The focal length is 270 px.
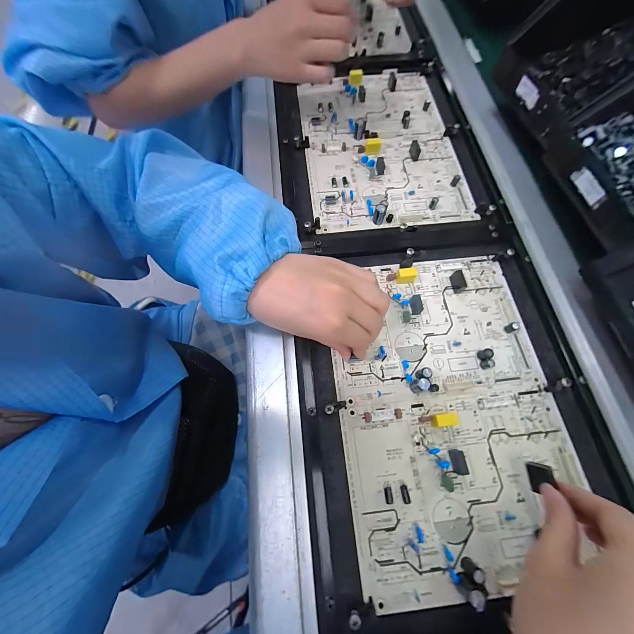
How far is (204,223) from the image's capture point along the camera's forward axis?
213mm

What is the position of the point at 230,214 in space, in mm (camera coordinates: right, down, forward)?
(-69, -82, 213)

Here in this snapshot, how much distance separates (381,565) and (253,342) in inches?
8.18

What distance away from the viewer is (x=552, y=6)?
29.4 centimetres

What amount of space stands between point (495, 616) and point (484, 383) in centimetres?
16.8

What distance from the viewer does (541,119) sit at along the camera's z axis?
30.1cm

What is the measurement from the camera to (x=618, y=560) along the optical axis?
135 mm

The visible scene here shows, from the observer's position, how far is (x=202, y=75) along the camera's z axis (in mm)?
336

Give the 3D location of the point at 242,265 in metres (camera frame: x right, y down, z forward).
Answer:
(-0.055, -0.038, 0.196)

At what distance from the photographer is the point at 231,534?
0.349 metres

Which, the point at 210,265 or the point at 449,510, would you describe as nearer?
the point at 210,265

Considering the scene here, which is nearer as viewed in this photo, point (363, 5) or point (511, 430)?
point (511, 430)

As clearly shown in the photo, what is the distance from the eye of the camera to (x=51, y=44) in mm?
284

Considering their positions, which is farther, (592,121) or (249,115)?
(249,115)

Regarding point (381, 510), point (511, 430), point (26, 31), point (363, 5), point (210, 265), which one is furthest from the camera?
point (363, 5)

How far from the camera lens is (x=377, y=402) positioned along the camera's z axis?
249 millimetres

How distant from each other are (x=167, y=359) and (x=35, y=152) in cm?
22.0

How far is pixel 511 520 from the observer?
0.215 m

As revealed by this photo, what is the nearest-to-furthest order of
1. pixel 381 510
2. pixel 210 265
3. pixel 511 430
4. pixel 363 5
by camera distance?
pixel 210 265 < pixel 381 510 < pixel 511 430 < pixel 363 5

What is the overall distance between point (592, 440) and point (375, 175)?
35.3cm

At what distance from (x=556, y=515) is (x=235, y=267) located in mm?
273

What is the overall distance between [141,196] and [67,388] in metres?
0.166

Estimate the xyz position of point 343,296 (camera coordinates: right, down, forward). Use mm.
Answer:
(20, -15, 195)
